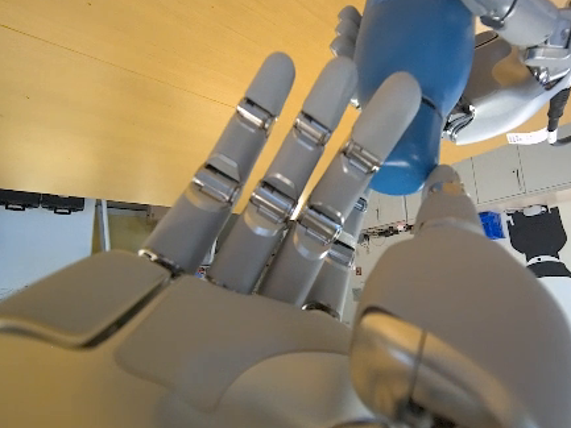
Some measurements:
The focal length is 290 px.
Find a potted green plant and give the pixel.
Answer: not in frame
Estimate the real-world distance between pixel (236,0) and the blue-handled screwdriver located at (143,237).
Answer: blue-handled screwdriver not visible
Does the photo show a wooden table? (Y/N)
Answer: Y
